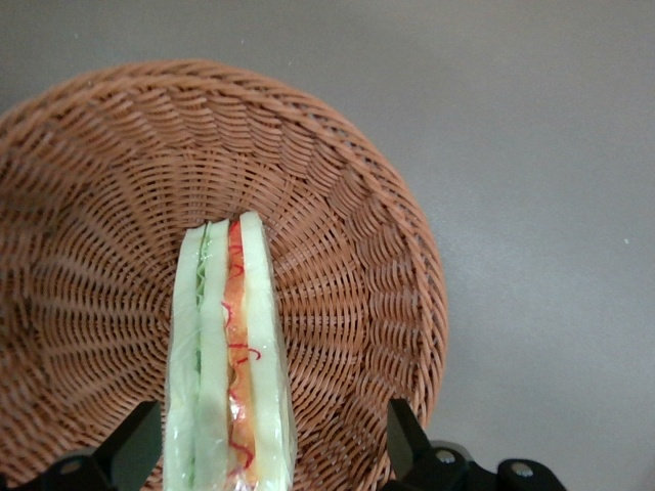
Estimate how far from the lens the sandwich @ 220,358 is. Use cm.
~17.9 cm
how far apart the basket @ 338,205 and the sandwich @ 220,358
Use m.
~0.118 m
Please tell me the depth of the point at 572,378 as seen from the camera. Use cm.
~29.6 cm
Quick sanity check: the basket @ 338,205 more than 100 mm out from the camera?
yes
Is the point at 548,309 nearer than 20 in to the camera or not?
yes
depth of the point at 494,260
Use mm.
~283 mm
